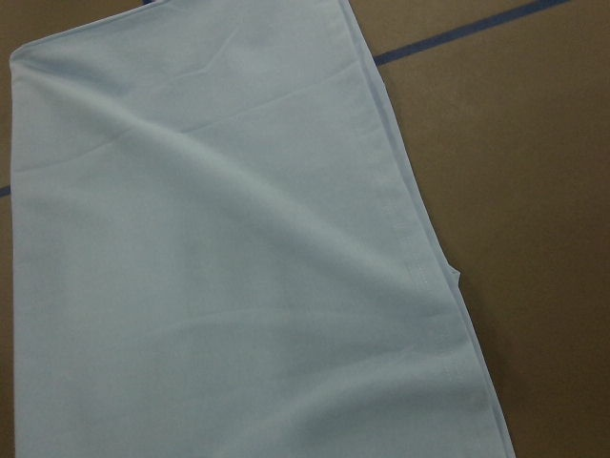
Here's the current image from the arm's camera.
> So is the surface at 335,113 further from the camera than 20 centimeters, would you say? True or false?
true
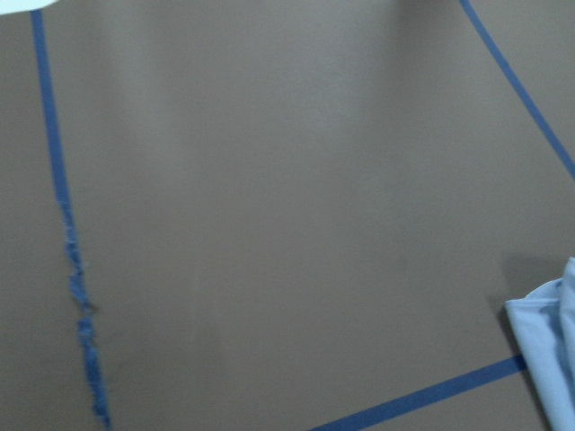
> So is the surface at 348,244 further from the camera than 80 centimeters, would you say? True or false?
false
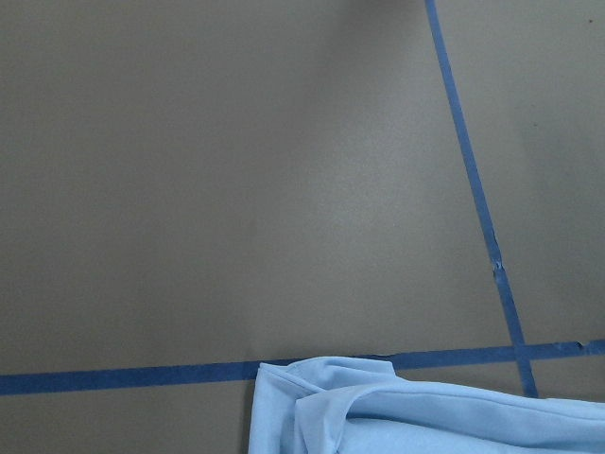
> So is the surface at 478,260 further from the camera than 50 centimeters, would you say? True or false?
false
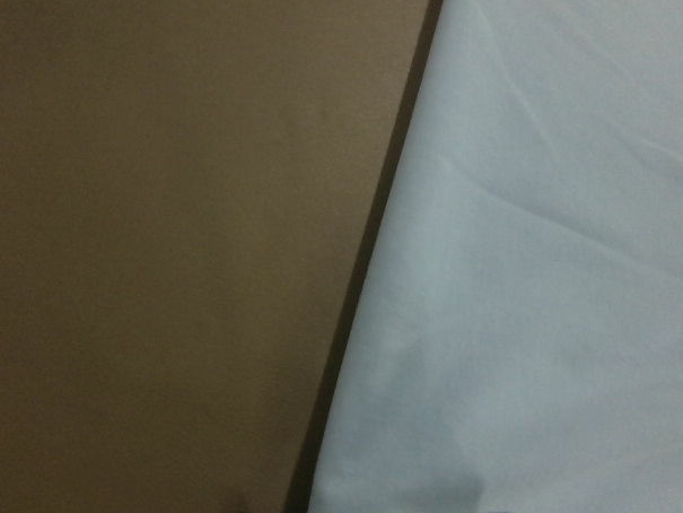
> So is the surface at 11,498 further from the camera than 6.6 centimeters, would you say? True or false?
true
